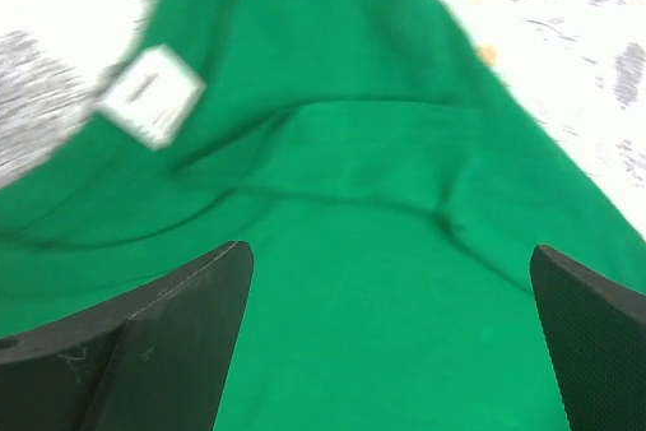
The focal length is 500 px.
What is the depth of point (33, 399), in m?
0.061
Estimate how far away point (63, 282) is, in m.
0.198
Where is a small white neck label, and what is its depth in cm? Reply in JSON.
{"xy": [150, 100], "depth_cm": 20.7}
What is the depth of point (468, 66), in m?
0.301
